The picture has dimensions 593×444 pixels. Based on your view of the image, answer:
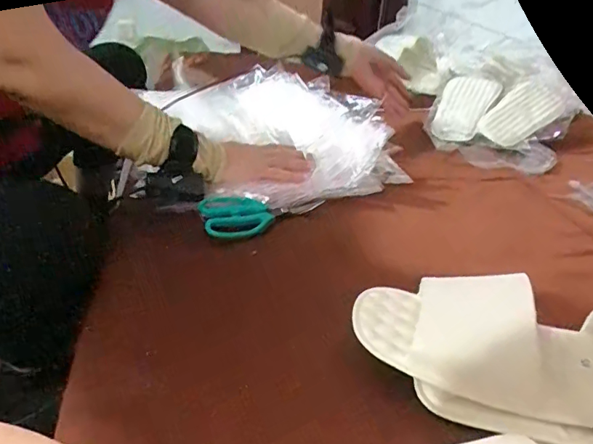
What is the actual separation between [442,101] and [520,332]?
64.8 centimetres

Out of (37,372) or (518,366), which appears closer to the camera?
(518,366)

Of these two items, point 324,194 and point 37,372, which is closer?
point 324,194

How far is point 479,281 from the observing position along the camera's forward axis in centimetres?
39.3

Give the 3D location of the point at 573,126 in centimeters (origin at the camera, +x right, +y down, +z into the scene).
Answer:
(52.3, -18.0, 88.5)

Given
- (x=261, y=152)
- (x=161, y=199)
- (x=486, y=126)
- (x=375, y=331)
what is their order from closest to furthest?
(x=375, y=331), (x=161, y=199), (x=261, y=152), (x=486, y=126)

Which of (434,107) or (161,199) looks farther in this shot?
(434,107)

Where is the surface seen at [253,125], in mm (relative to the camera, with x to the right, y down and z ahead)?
(-88, -200, 974)

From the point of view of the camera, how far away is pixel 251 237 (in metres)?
0.540

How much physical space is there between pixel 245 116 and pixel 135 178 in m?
0.390

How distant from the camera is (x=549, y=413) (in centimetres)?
33.1

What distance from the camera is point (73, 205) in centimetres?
55.3

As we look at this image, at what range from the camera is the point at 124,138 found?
0.531 meters

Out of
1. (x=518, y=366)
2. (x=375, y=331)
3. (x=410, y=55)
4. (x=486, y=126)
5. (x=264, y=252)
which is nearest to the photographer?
(x=518, y=366)

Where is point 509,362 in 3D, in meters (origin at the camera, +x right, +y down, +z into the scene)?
(0.154, 0.102, 0.340)

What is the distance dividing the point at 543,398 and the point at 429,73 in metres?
0.954

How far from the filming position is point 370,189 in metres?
0.625

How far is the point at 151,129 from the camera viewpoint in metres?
0.549

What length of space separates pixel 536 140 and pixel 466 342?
1.998 feet

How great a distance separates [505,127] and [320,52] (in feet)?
1.172

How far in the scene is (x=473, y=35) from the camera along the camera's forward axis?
3.946ft

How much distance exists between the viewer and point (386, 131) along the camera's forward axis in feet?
2.169

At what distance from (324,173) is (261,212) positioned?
13.3 centimetres
